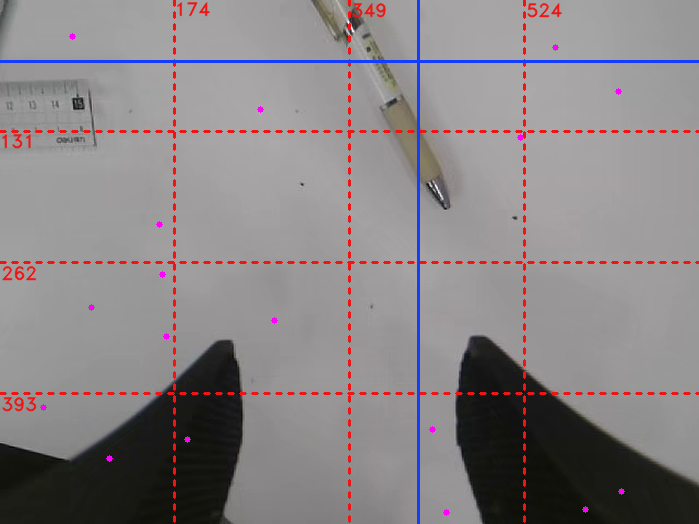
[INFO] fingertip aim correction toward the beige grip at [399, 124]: Right 1 in / up 1 in.
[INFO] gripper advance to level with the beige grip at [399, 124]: 5 in.
